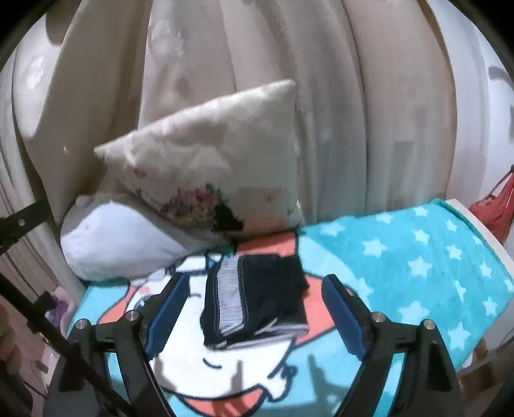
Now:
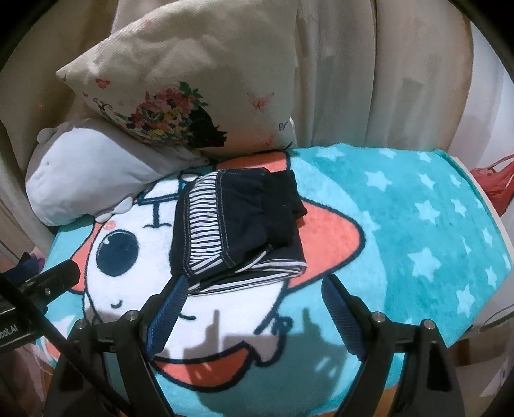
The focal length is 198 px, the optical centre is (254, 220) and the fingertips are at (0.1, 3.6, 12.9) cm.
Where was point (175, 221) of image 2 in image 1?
[205, 295]
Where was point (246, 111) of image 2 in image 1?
[259, 204]
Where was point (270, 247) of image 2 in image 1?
[280, 314]
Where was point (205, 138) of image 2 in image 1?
[227, 224]
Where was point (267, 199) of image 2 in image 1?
[277, 279]
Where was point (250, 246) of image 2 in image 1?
[265, 315]
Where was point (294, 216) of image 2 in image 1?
[299, 291]
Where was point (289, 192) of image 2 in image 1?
[295, 274]
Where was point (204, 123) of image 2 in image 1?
[226, 214]
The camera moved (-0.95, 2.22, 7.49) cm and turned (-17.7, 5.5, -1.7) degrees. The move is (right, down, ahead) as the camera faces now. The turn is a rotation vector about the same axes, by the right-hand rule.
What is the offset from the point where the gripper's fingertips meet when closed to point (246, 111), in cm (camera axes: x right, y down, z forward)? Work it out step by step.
Match in image 1: (259, 204)
Lens distortion: too large to triangulate
Depth by eye ≈ 25.3 cm
Right of the camera ≈ -1.1 cm
Down from the camera ≈ -15.8 cm
From the fingertips = (right, down, depth) - fingertips = (-1.1, -15.8, 25.3) - (0.1, 3.6, 12.9) = (-1.2, -19.4, 12.4) cm
Would the fingertips close on that exact spot? no
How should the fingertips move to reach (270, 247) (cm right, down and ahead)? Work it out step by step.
Match in image 1: (280, 314)
Lens distortion: too large to triangulate
Depth by eye ≈ 20.8 cm
Right of the camera = (x - centre x) * depth / focal length = (270 - 254) * 20.8 / 198 = 1.7 cm
Down from the camera = (y - centre y) * depth / focal length = (247 - 220) * 20.8 / 198 = 2.8 cm
From the fingertips = (right, down, depth) - fingertips = (1.7, 2.8, 20.8) - (0.1, 3.6, 12.9) = (1.6, -0.8, 7.9) cm
Would the fingertips close on that exact spot? no
